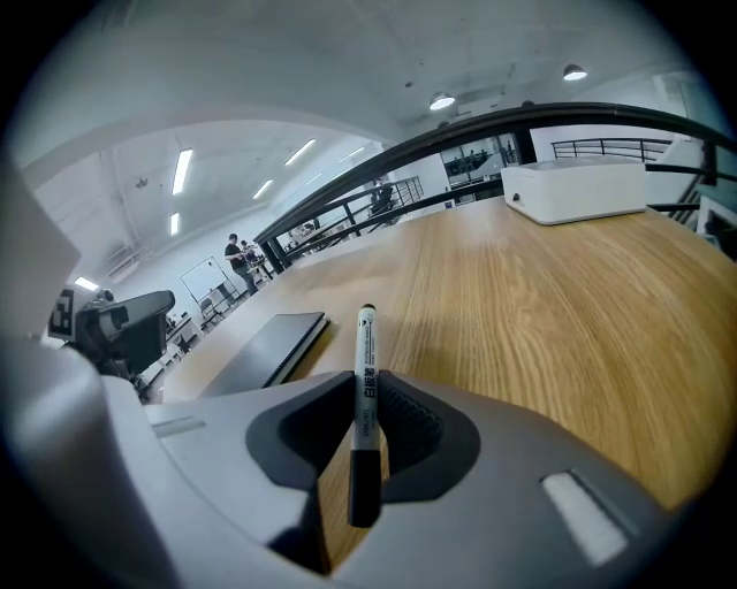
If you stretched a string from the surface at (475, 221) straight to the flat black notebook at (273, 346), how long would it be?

43cm

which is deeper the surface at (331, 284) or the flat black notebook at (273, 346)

the surface at (331, 284)

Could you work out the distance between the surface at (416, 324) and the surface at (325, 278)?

29cm

